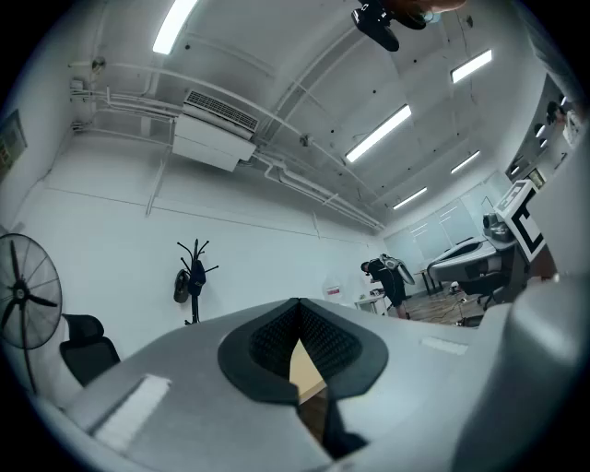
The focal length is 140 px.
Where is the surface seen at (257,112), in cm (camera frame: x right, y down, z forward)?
(-51.5, -158.1, 143.8)

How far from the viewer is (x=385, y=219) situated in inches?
201.04

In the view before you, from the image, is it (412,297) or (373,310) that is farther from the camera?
(412,297)

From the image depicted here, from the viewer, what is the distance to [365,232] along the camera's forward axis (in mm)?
4686

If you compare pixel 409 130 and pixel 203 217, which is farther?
pixel 409 130

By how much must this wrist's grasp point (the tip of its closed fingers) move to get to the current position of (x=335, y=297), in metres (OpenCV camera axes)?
(0.551, 0.898, 1.787)

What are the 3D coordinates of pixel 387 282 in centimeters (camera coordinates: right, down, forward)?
(155.4, 85.6, 206.4)

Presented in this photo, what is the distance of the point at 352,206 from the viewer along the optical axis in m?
3.004

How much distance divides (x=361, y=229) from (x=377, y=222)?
57.3cm

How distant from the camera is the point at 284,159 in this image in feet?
6.280

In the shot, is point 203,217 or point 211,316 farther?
point 203,217

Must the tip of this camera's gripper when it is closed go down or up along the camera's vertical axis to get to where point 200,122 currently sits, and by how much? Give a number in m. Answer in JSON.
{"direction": "up", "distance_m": 1.210}

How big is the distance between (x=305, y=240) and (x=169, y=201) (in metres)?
1.979

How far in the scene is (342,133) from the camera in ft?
7.350

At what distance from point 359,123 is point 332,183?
1.364 m

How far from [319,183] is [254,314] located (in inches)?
115.49

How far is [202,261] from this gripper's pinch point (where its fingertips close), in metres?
1.449

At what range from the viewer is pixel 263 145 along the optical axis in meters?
1.764

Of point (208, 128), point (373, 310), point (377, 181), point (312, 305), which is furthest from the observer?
point (377, 181)

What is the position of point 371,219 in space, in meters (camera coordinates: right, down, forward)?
(2.240, -0.394, 3.909)

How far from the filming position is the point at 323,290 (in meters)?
2.047

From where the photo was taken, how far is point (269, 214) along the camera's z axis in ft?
6.822

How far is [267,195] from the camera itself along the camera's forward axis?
225.0 cm

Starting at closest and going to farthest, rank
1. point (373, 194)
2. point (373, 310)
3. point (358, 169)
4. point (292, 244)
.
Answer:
point (292, 244)
point (373, 310)
point (358, 169)
point (373, 194)

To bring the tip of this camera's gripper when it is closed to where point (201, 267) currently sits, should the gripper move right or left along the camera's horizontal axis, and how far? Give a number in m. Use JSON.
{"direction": "left", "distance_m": 0.752}

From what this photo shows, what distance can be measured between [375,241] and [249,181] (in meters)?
4.994

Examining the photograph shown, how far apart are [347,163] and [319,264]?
2.449 m
